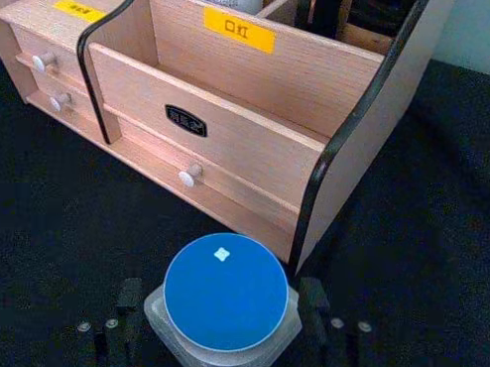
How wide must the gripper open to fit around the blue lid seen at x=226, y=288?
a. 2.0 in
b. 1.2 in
a.
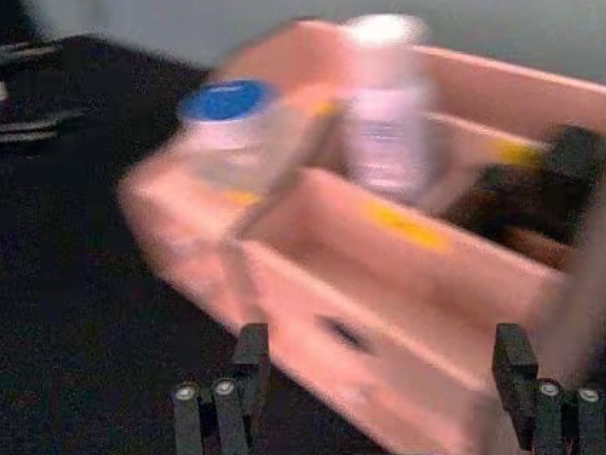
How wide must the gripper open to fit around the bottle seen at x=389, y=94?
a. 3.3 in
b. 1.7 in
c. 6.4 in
b.
